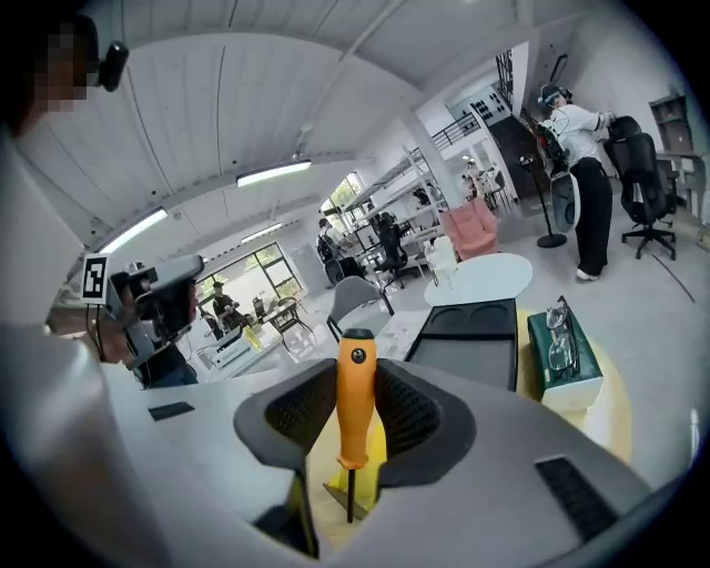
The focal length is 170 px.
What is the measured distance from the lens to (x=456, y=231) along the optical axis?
2063mm

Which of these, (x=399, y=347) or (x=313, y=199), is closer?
(x=399, y=347)

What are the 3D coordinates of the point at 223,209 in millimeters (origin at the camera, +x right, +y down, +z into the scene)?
(-2648, -1451, 2756)

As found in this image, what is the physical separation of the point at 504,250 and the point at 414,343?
8.572 feet

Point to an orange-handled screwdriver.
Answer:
[355,388]

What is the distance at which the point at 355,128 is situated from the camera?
242.3 cm

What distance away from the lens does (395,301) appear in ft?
8.150

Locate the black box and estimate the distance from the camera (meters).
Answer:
(470, 337), 0.271 meters

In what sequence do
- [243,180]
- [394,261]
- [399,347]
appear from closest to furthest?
[399,347], [243,180], [394,261]

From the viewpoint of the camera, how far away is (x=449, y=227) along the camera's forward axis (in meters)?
2.102

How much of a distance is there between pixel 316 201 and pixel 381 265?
3.186m

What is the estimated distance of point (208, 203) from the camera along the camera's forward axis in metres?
2.260

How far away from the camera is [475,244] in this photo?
1676 mm

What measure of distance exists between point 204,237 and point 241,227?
0.962 m

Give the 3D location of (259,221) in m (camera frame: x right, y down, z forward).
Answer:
(-2.551, -1.591, 4.024)

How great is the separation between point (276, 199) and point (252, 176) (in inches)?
80.14

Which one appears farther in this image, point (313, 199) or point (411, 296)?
point (313, 199)

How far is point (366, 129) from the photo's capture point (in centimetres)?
256.6

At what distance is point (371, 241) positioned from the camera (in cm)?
317.8
